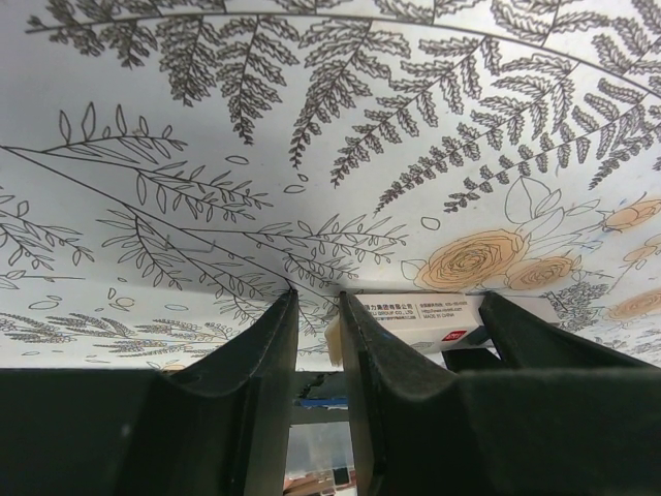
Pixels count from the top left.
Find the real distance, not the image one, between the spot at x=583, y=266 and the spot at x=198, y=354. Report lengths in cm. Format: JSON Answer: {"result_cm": 16.9}
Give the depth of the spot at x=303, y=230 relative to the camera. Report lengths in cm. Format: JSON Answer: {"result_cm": 11.7}
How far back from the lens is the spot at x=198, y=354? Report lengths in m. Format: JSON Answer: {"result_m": 0.179}
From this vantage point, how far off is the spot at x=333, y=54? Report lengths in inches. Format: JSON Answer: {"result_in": 2.9}
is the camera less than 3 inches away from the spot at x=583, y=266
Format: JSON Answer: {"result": false}
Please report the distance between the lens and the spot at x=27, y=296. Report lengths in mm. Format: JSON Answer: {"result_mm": 121}
